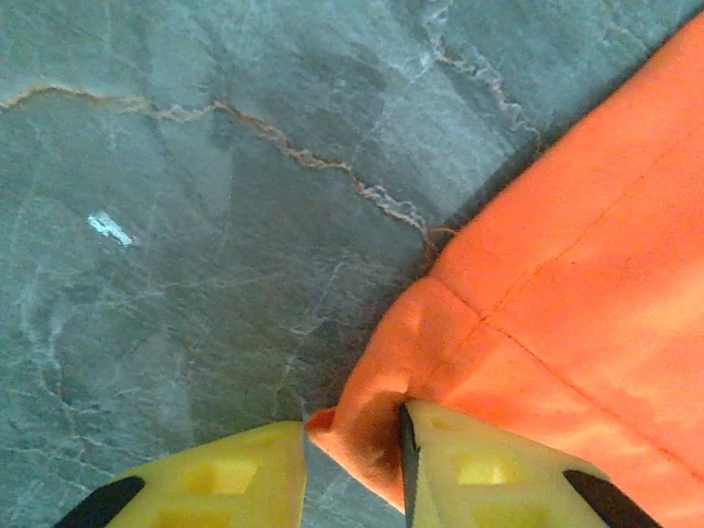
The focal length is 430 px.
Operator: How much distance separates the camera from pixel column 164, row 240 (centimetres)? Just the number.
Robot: 7.7
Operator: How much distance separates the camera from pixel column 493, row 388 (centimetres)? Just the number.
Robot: 8.9
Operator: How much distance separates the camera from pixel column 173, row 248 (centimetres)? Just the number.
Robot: 7.7
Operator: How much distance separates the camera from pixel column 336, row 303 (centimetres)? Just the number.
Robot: 8.4
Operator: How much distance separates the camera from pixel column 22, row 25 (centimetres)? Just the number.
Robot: 6.5
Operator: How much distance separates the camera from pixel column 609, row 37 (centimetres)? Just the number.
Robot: 7.5
